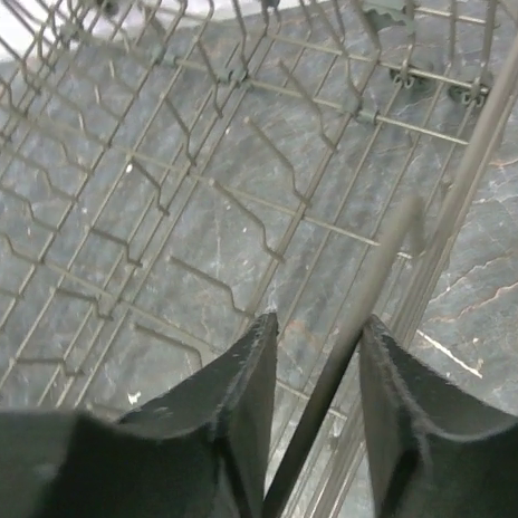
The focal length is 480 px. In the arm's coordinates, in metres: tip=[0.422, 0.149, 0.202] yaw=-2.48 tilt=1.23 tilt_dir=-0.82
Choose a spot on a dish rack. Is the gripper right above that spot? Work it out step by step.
Dish rack: at (128, 186)
Spot straight below the gripper: (386, 383)
Error right in the image ≈ -0.222 m
Error up in the image ≈ 0.174 m
Image right, in the arm's axes = (cos(yaw), sin(yaw)) = (cos(-2.48), sin(-2.48)) = (-0.789, -0.614)
Image up, in the arm's axes = (-sin(yaw), cos(yaw)) = (0.614, -0.789)
Move = error right × image right + error up × image up = -0.222 × (-0.789, -0.614) + 0.174 × (0.614, -0.789) = (0.282, -0.001) m
Goal = tip + move = (0.422, 0.149) + (0.282, -0.001) = (0.704, 0.148) m
Length of the move = √(0.282² + (-0.001)²) = 0.282 m
Lined up (within 0.02 m)? 0.282 ≥ 0.02, so no
